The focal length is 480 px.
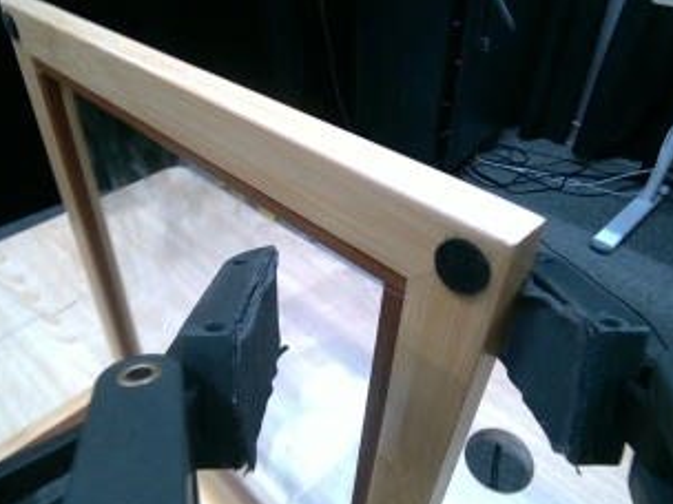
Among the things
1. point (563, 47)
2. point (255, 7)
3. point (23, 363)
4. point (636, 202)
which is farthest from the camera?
point (563, 47)

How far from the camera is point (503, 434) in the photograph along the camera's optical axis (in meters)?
0.369

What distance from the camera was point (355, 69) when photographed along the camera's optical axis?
1573mm

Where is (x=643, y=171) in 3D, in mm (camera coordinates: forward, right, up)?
(1747, 1138, 300)

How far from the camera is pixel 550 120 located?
1966 millimetres

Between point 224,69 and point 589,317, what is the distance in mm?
1468

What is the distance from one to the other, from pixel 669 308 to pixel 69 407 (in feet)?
4.881

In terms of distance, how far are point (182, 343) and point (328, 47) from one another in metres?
1.545

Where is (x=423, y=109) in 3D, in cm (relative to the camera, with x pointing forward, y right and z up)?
(154.9, 28.4, 46.3)

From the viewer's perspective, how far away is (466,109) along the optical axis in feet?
5.283

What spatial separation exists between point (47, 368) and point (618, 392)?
0.462 meters

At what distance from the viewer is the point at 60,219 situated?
0.582m

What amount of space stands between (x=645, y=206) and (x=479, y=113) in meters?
0.653

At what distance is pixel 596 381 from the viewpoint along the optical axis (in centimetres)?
6.9

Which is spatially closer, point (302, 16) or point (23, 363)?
point (23, 363)

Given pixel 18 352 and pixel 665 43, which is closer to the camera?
pixel 18 352

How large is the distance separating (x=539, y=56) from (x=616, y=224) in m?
0.723

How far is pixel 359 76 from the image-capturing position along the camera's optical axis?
5.184 feet

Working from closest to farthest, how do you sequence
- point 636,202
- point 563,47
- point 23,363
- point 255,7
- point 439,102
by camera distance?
point 23,363 < point 255,7 < point 439,102 < point 636,202 < point 563,47

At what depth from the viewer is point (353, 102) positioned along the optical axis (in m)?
1.638

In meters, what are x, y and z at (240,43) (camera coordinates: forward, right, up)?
(1.380, -0.276, 0.602)

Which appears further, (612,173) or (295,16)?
(612,173)

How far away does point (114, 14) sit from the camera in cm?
109.3
